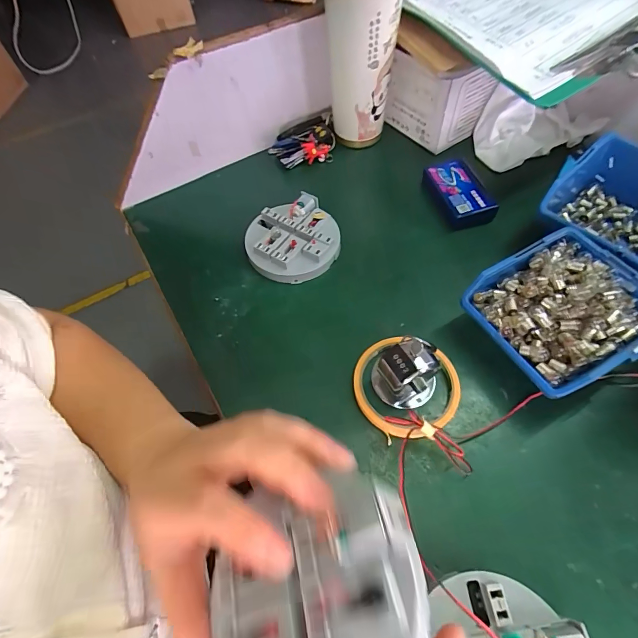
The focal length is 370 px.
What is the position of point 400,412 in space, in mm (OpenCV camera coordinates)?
(71, 81, 318)

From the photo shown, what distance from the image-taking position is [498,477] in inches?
11.14

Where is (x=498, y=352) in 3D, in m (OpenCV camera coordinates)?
(0.165, 0.031, 0.335)

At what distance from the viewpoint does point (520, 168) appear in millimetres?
464

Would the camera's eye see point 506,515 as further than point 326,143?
No

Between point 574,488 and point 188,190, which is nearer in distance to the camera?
point 574,488

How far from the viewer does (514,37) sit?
37.0 centimetres

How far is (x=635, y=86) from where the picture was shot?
1.383 ft

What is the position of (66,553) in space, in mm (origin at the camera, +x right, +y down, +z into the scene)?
(-142, 132, 206)

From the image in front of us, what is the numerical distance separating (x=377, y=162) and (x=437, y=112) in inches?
3.52

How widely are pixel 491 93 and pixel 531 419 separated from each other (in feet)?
1.32

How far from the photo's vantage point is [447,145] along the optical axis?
485mm

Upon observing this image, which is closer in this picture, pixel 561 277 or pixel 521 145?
pixel 561 277

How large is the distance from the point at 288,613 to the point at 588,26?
1.807 ft

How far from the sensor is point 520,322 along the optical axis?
0.29 meters

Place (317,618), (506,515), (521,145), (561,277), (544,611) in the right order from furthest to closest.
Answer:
(521,145), (561,277), (506,515), (544,611), (317,618)

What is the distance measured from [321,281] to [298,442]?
22.9cm

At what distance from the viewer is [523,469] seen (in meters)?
0.28

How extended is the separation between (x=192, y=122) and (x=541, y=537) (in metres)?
0.52

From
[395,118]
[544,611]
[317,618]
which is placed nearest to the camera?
[317,618]

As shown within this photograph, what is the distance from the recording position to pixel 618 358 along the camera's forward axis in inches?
10.42

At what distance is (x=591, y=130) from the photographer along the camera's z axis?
45.7 cm

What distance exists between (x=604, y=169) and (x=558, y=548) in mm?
378
